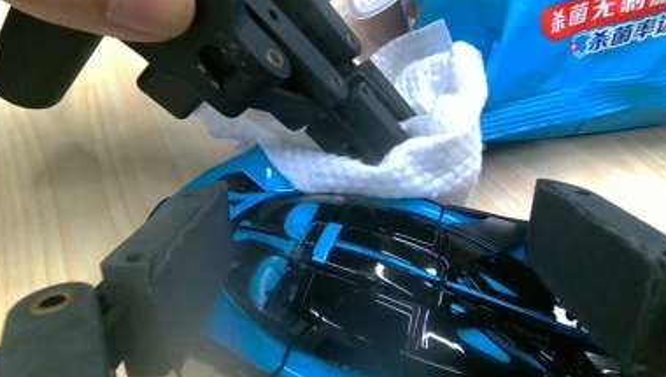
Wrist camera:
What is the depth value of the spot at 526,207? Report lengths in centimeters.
Around 13.7 centimeters.
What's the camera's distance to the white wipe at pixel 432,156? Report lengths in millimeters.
The depth is 108 millimeters.
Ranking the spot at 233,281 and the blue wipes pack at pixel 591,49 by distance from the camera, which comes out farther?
The blue wipes pack at pixel 591,49 is the farther one.
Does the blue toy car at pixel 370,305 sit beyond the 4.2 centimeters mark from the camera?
Yes
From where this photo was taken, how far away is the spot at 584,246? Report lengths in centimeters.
I'd say 6.9 centimeters.
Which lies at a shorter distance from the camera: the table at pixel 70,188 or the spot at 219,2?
Looks like the spot at 219,2.
